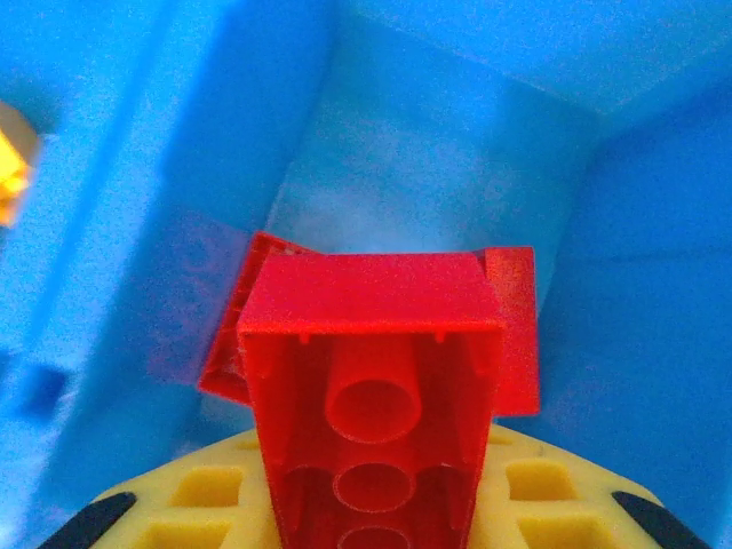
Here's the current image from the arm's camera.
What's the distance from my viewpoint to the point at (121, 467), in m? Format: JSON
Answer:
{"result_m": 0.125}
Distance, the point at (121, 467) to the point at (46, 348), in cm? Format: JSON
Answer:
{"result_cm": 5.8}
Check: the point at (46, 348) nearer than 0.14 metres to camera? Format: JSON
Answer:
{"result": true}
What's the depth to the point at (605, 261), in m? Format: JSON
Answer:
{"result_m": 0.169}
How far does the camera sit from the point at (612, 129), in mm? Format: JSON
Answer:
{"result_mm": 198}
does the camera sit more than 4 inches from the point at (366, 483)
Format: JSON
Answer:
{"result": false}
